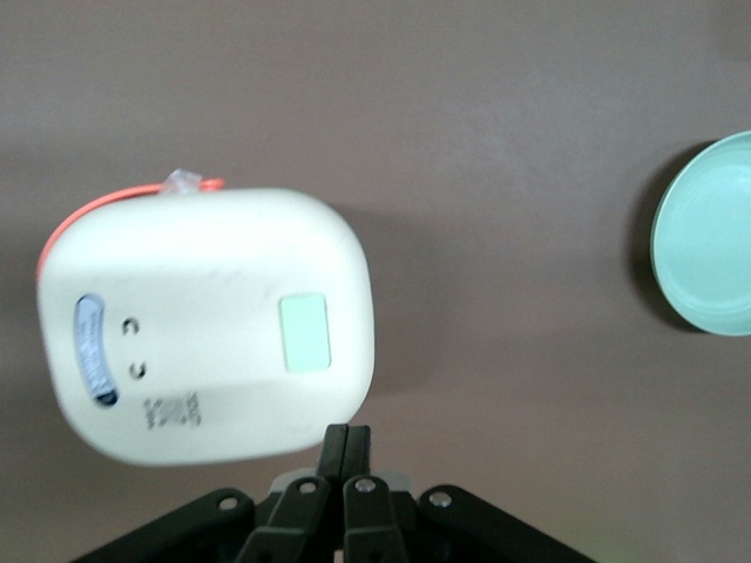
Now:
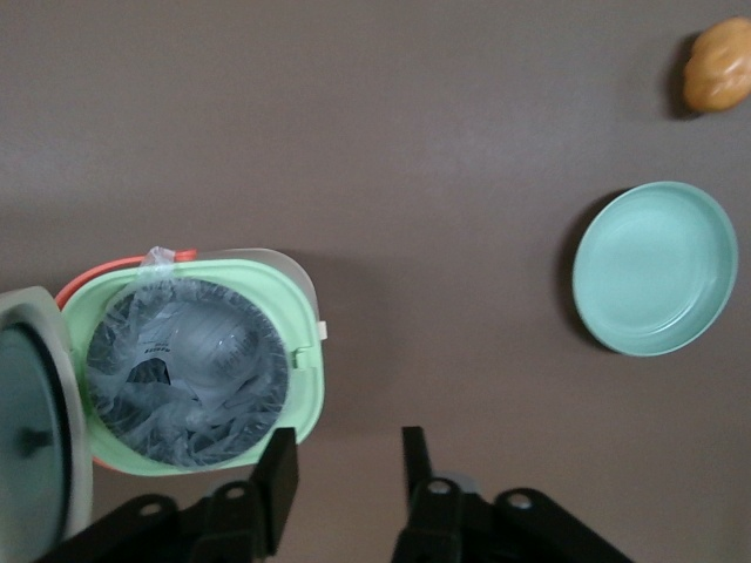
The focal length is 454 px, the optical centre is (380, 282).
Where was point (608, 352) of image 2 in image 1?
[688, 331]
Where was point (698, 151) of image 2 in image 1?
out of view
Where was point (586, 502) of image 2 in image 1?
[653, 504]
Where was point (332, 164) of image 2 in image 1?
[377, 104]
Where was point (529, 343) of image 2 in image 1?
[596, 318]
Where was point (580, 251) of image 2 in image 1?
[660, 212]
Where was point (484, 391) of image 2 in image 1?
[542, 372]
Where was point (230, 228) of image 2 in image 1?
[259, 175]
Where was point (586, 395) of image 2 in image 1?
[658, 381]
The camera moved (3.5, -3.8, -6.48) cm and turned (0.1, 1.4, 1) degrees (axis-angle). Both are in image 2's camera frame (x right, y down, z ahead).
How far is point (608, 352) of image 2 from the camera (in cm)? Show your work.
Same point in image 1: (688, 331)
Lens distortion: small
Without the rotation = (688, 331) rotated by (-0.1, -1.4, -1) degrees = (673, 326)
Disparity in x = 673 − 608 = 65 px
Pixels from centre = 673 − 380 = 293 px
Depth = (focal length × move right − pixels from centre × move ahead) ÷ disparity = (454 × 3.5 − 293 × (-6.48)) ÷ 65 = (1589 − (-1898.64)) ÷ 65 = 3487.64 ÷ 65 = 53.7 cm
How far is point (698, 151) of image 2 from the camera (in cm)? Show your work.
Same point in image 1: out of view, so can't triangulate
Estimated depth ≈ 51.4 cm
